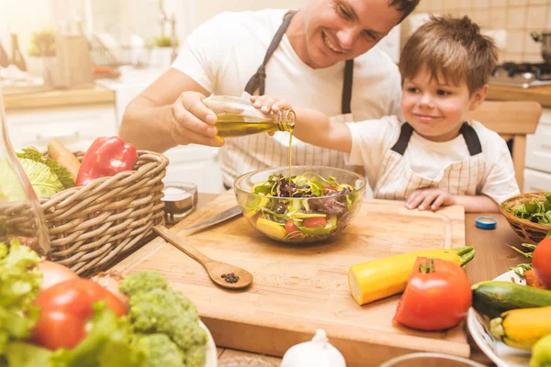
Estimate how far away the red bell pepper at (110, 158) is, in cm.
101.5
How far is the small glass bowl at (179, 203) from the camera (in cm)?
122.5
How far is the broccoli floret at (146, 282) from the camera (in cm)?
56.4
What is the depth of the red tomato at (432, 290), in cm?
68.0
